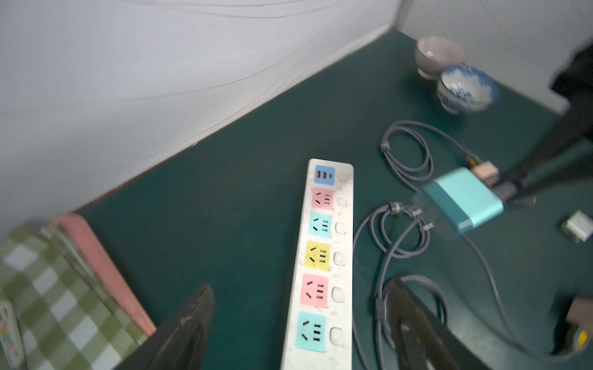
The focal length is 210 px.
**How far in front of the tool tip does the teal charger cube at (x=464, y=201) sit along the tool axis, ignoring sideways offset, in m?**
0.078 metres

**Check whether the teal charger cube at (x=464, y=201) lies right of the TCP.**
yes

